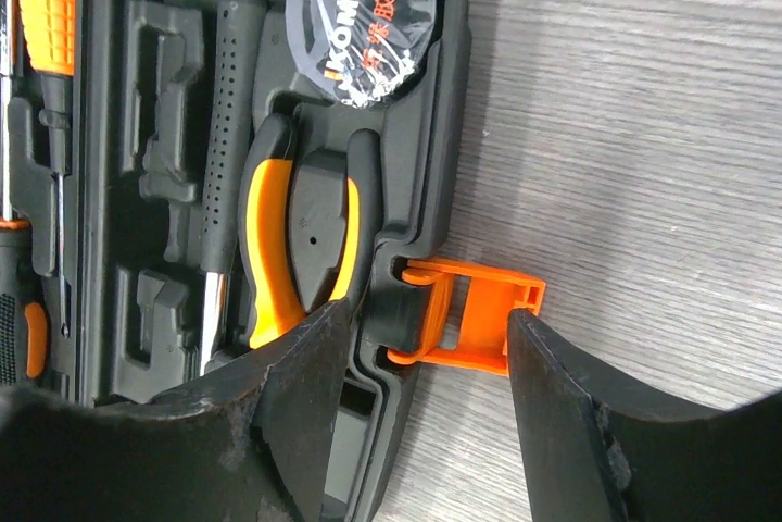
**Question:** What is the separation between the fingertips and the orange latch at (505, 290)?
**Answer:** About 3.3 centimetres.

